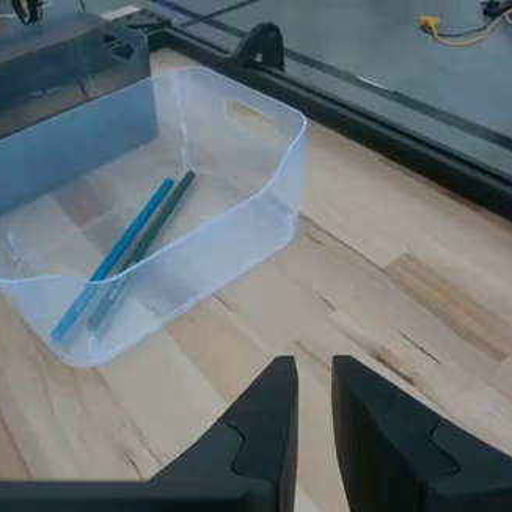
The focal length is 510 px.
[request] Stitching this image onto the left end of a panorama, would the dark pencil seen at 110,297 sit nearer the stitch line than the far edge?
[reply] no
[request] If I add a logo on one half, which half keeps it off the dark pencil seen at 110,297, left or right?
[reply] right
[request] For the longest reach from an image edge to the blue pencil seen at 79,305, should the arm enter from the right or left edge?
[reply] right
